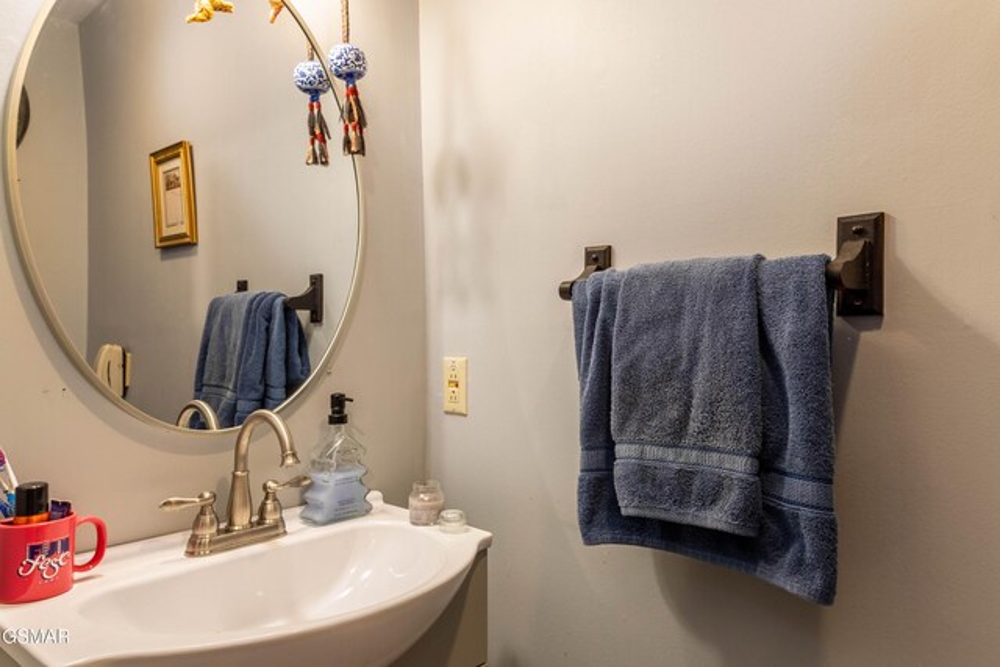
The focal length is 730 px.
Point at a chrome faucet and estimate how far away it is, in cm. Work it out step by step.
Location: (241, 497)
Opposite edges: (202, 555), (288, 430)
Size in the image = sqrt((288 - 202)^2 + (555 - 430)^2) = 152 px
Physical size ≈ 21.7 cm
Depth = focal length * physical size / size in the image = 730 * 21.7 / 152 = 104.2 cm
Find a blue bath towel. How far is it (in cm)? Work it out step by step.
Location: (783, 438)
Opposite edges: (614, 272), (796, 594)
Size in the image = sqrt((796 - 614)^2 + (594 - 272)^2) = 370 px
Physical size ≈ 44.1 cm
Depth = focal length * physical size / size in the image = 730 * 44.1 / 370 = 87.0 cm
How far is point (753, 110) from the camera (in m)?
0.974
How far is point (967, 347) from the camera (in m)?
0.826
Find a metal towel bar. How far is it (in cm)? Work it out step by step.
Location: (841, 269)
Opposite edges: (560, 285), (882, 263)
Size in the image = sqrt((882 - 560)^2 + (285 - 263)^2) = 323 px
Physical size ≈ 38.8 cm
Depth = focal length * physical size / size in the image = 730 * 38.8 / 323 = 87.7 cm
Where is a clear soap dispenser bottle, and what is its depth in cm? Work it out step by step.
Location: (336, 472)
Opposite edges: (332, 522), (342, 394)
Size in the image = sqrt((342 - 332)^2 + (522 - 394)^2) = 128 px
Physical size ≈ 20.3 cm
Depth = focal length * physical size / size in the image = 730 * 20.3 / 128 = 115.8 cm
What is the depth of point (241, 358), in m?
1.114
